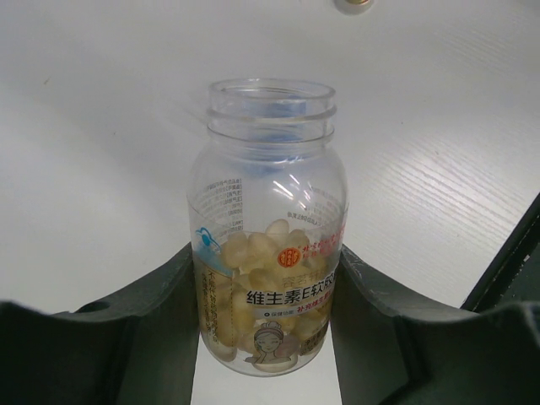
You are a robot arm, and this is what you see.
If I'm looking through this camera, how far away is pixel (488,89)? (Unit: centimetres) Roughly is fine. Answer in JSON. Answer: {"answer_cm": 33}
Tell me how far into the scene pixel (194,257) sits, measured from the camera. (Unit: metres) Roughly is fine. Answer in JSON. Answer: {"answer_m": 0.11}
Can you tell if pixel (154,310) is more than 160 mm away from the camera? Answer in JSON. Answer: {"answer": false}
